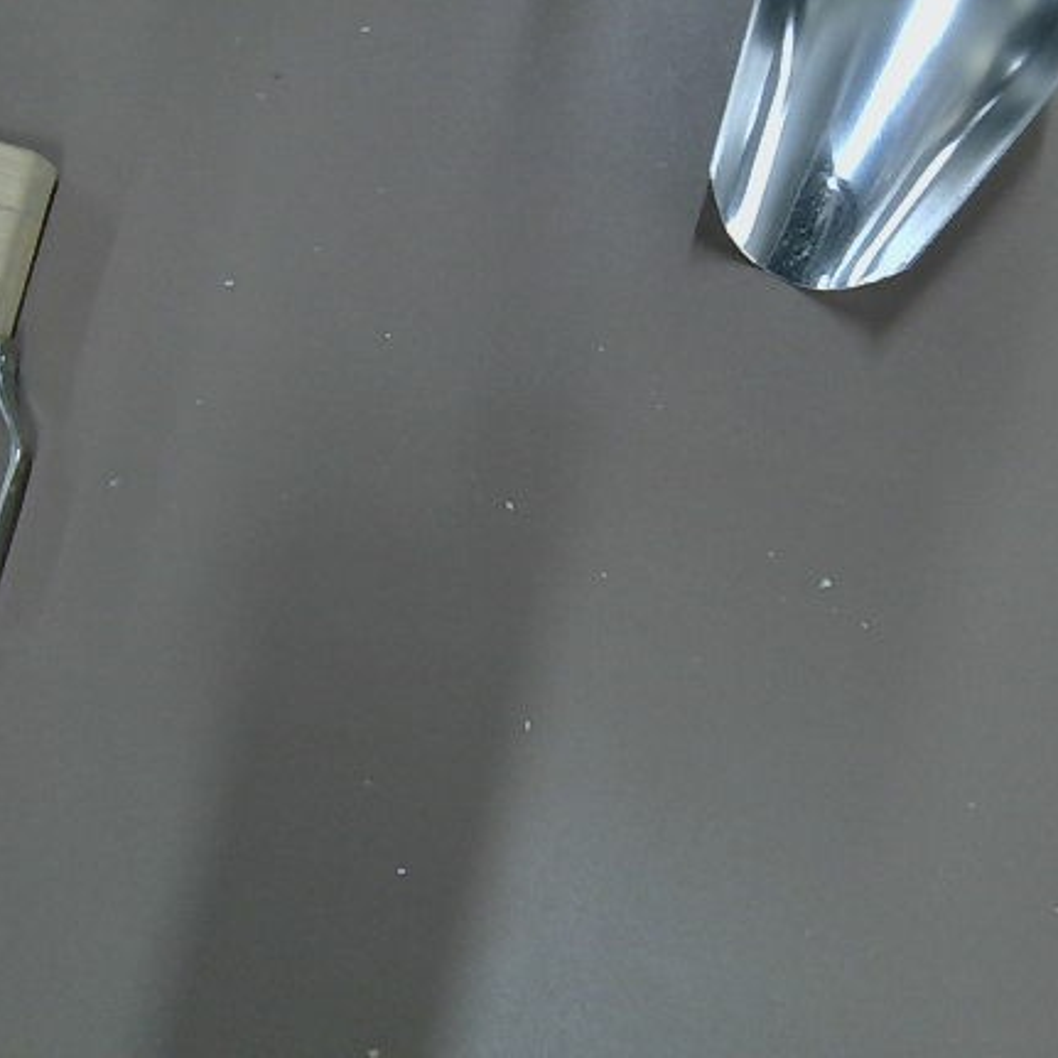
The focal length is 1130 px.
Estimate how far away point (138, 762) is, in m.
0.36
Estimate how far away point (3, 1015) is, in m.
0.36
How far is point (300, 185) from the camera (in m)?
0.38
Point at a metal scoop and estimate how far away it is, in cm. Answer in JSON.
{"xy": [926, 8], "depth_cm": 35.4}
